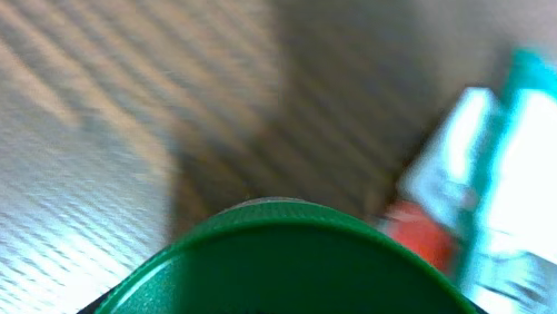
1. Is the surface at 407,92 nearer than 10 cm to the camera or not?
No
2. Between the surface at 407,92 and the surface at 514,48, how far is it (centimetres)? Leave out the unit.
8.5
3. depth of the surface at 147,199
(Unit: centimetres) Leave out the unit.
14.5
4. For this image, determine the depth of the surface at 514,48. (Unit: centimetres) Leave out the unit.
21.3
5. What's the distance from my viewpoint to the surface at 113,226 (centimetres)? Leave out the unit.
14.0
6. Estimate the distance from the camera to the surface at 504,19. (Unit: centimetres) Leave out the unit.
21.3
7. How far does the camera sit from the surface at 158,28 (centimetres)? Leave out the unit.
15.3
